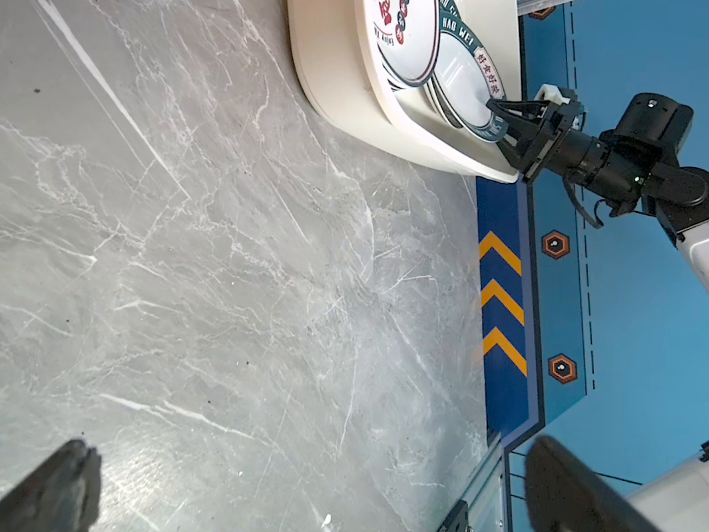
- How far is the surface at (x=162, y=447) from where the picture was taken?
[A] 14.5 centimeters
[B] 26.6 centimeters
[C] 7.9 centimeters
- [B]
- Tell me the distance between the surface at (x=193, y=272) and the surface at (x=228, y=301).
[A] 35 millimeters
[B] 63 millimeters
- [A]
